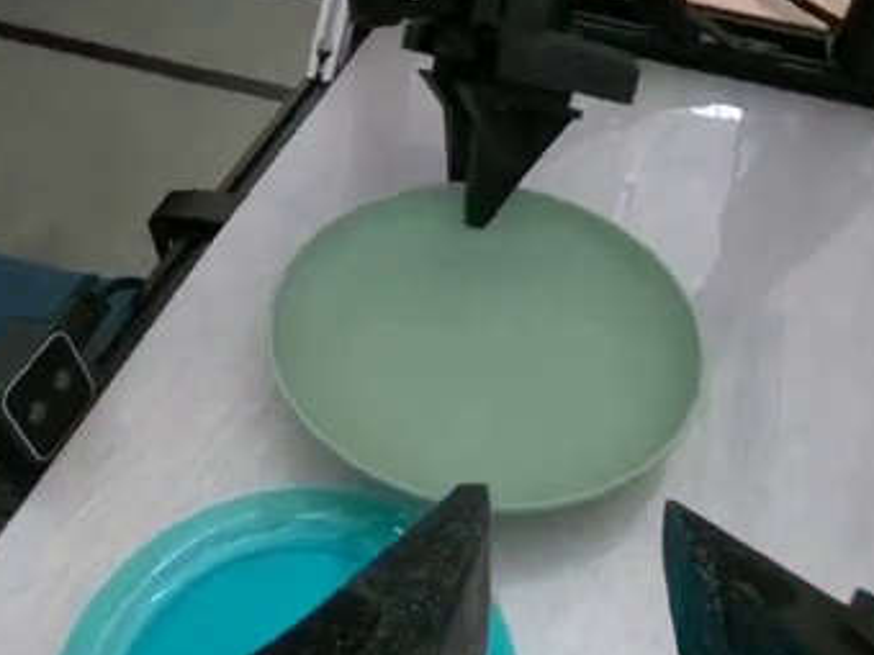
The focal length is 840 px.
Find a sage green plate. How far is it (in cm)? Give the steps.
Position in the image: (489, 353)
Edges: (274, 333), (700, 364)
Span in pixels = sqrt((700 - 274)^2 + (364 - 333)^2) = 427 px
Real span ≈ 18.7 cm
Depth = focal length * real span / span in pixels = 840 * 18.7 / 427 = 36.8 cm
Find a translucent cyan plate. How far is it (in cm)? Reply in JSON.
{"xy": [242, 568], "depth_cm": 31.5}
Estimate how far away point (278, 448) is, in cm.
35.5
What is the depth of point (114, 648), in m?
0.29
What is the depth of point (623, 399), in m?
0.37
